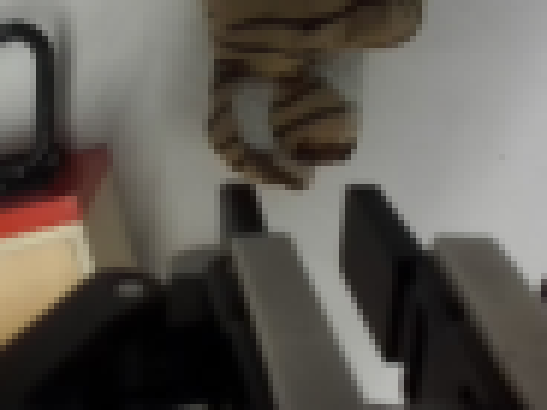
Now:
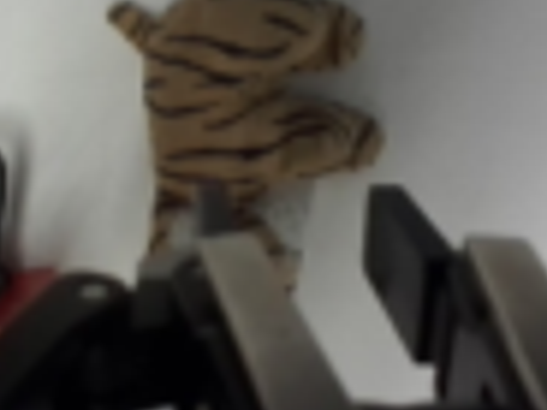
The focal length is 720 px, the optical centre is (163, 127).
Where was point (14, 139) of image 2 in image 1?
[56, 19]
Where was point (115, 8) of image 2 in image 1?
out of view
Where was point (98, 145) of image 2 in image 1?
[140, 21]
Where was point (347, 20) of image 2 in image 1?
out of view
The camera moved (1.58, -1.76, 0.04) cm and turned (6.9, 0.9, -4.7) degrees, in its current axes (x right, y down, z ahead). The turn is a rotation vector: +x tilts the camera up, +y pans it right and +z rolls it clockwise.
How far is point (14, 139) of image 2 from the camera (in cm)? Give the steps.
Match in image 1: (56, 19)
Lens distortion: small
Corrected for the turn = (56, 19) rotated by (-6.9, -0.9, 4.7) degrees = (51, 98)
Parallax in y = 98 − 139 = -41 px
Pixels from centre = 98 − 127 = -29 px
Depth = (focal length × move down − pixels from centre × move ahead) ÷ parallax = (720 × (-1.76) − (-29) × 0.04) ÷ (-41) = (-1267.2 − (-1.16)) ÷ (-41) = -1266.04 ÷ (-41) = 30.9 cm
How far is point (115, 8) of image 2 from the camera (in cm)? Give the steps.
Match in image 1: out of view, so can't triangulate
Estimated depth ≈ 30.3 cm
